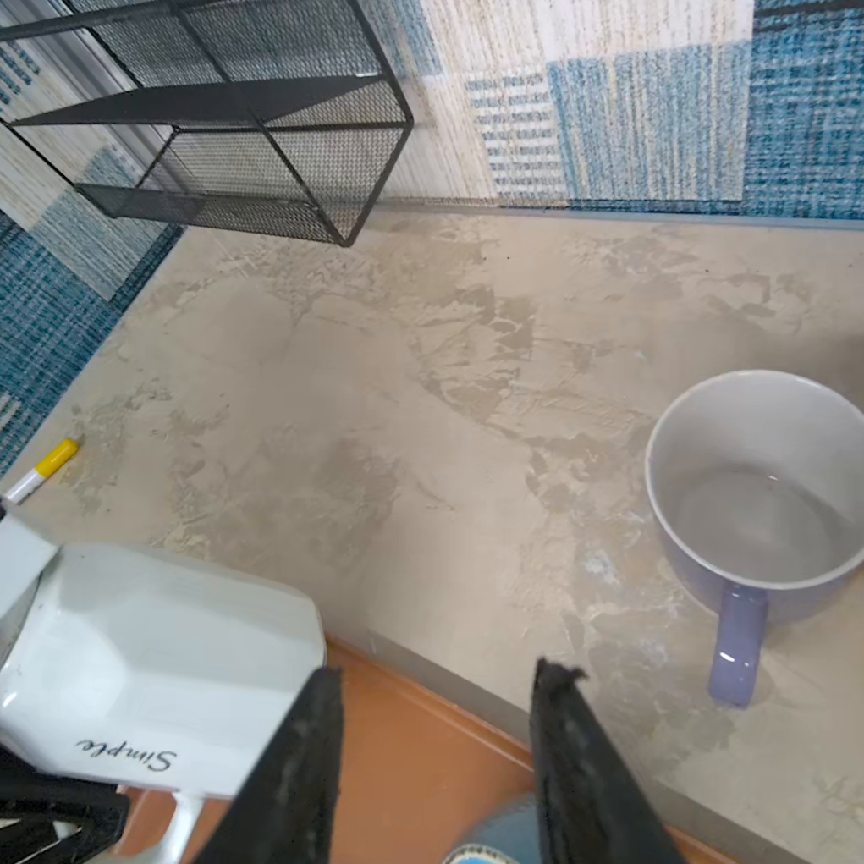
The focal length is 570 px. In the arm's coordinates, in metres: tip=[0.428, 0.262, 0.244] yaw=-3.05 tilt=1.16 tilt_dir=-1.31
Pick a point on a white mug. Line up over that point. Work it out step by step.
White mug: pixel (162, 651)
Where the gripper would land: (613, 799)
Offset right in the picture ≈ -0.130 m
Offset up in the picture ≈ 0.037 m
Picture right, in the arm's axes = (cos(yaw), sin(yaw)) = (cos(-3.05), sin(-3.05)) = (-0.996, -0.091)
Picture up, in the arm's axes = (-sin(yaw), cos(yaw)) = (0.091, -0.996)
Move = offset right × picture right + offset up × picture up = -0.130 × (-0.996, -0.091) + 0.037 × (0.091, -0.996) = (0.133, -0.025) m
Target = tip + move = (0.428, 0.262) + (0.133, -0.025) = (0.561, 0.237) m
Distance to move = √(0.133² + (-0.025)²) = 0.135 m
Lined up to begin with (within 0.02 m)? 0.135 ≥ 0.02, so no
